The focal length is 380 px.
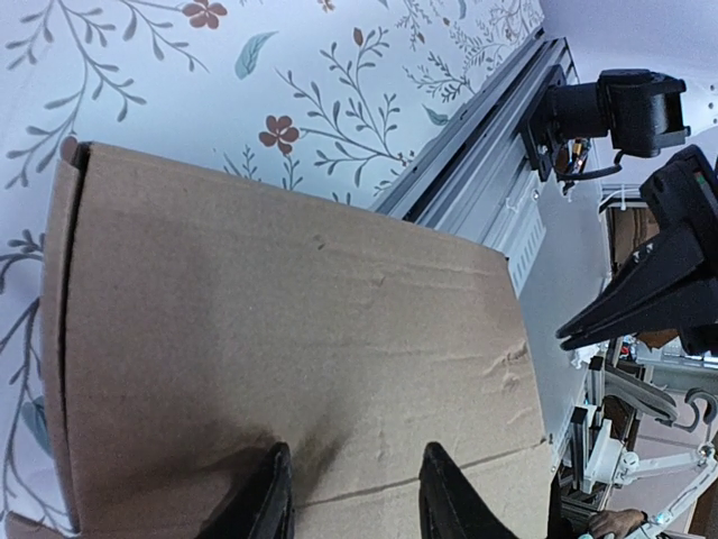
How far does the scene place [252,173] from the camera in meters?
0.15

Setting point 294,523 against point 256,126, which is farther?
point 256,126

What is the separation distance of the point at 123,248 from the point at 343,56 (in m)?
0.15

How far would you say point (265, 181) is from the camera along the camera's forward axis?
0.15 m

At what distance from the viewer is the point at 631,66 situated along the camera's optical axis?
439mm

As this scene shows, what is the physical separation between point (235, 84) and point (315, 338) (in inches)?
4.22

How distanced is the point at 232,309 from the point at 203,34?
114 mm

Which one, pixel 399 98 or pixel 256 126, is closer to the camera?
pixel 256 126

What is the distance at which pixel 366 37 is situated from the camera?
0.612 ft

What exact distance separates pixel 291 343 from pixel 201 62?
0.11 meters

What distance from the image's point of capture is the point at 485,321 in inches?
5.79

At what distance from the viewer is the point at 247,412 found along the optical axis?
89 mm

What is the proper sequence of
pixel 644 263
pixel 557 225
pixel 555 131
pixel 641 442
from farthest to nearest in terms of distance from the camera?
pixel 641 442, pixel 557 225, pixel 555 131, pixel 644 263

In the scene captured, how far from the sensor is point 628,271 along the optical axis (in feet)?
0.48

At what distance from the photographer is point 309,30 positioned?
16.1 centimetres

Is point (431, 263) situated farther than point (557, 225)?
No

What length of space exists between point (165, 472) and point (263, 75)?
0.490ft

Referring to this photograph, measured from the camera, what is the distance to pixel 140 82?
113 mm

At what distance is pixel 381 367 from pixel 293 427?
3.4cm

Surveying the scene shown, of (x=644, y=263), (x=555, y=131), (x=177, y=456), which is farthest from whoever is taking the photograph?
(x=555, y=131)

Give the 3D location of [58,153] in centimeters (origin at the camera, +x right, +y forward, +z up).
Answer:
(-9.8, 9.7, 3.7)

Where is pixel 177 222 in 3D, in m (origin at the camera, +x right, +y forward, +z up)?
(-0.043, 0.084, 0.010)

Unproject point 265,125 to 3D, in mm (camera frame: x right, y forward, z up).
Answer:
(-38, 150, 58)
